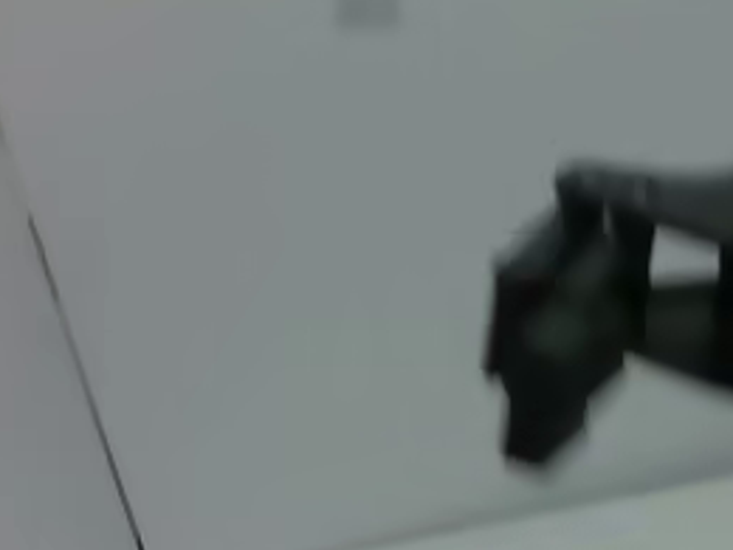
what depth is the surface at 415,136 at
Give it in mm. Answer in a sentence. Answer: The depth of the surface at 415,136 is 857 millimetres.
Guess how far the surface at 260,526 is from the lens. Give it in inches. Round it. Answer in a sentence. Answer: Looking through the camera, the surface at 260,526 is about 36 inches away.
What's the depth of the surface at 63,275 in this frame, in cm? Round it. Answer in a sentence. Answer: The camera is separated from the surface at 63,275 by 91 centimetres.
